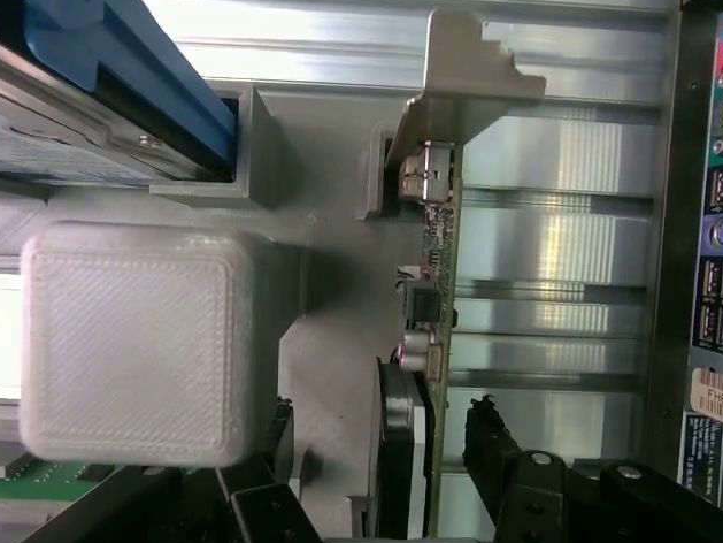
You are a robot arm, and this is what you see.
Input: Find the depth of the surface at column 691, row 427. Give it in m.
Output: 0.186m.
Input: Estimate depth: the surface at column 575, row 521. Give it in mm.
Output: 88mm.
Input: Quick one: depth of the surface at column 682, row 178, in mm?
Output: 182mm.
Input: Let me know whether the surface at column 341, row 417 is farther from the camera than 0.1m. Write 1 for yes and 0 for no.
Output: 1
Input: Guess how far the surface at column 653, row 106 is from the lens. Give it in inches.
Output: 7.7in.
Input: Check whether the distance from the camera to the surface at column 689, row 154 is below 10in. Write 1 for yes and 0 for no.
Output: 1
